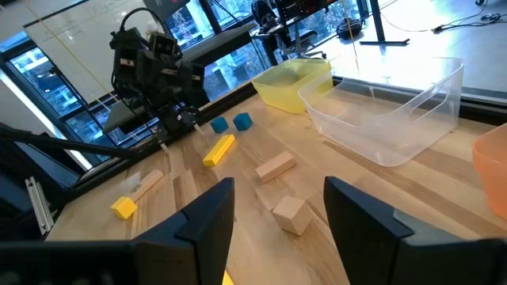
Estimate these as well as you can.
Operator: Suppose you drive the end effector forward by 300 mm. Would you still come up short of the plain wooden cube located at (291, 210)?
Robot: No.
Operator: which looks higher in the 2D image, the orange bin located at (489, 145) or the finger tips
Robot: The orange bin located at (489, 145) is higher in the 2D image.
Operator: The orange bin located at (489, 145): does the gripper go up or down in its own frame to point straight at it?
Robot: Move down.
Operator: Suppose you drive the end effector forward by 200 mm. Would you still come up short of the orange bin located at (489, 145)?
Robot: No.
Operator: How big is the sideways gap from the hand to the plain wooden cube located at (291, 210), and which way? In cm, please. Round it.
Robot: I'd say 3 cm right.
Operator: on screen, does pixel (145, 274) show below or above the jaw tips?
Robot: In the shot, pixel (145, 274) is below the jaw tips.
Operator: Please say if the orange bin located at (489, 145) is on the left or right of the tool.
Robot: It's right for the orange bin located at (489, 145).
